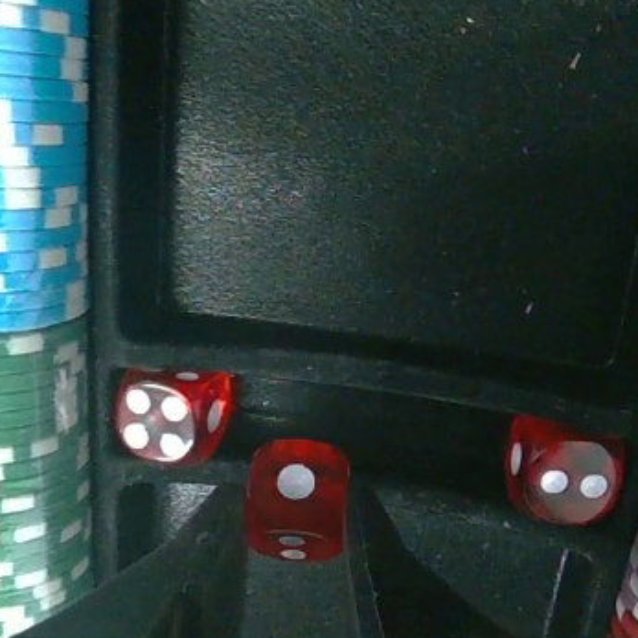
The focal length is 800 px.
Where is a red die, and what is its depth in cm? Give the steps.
Pixel: (171, 403)
Endpoints: (114, 416), (226, 419)
Span in the image = √((226 - 114)² + (419 - 416)²) = 112 px
Physical span ≈ 2.1 cm
Distance from the camera = focal length · physical span / span in the image = 800 · 2.1 / 112 = 15.0 cm
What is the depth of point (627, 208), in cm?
14.5
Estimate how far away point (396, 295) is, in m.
0.156
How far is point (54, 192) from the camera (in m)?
0.132
